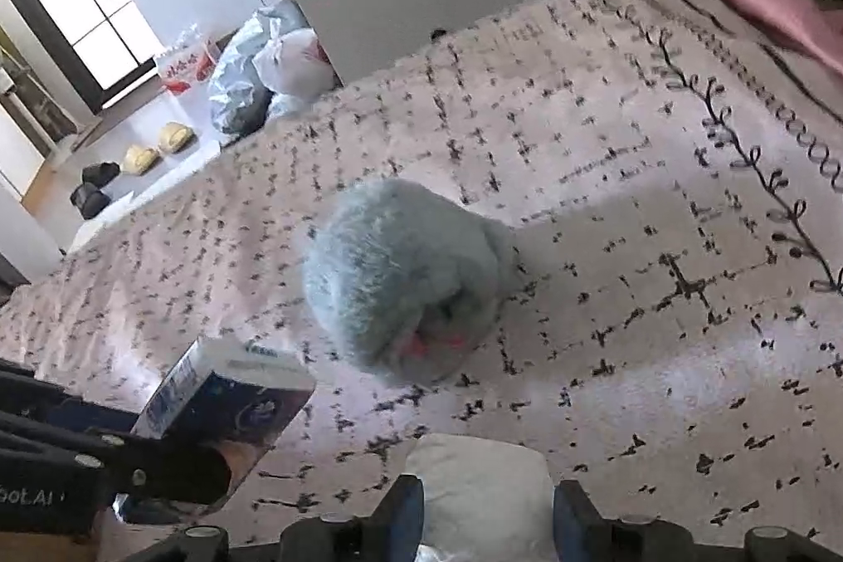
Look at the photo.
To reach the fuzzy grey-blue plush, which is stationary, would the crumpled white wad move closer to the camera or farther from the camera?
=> farther
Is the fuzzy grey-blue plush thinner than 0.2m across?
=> yes
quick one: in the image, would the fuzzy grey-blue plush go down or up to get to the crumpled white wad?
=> down
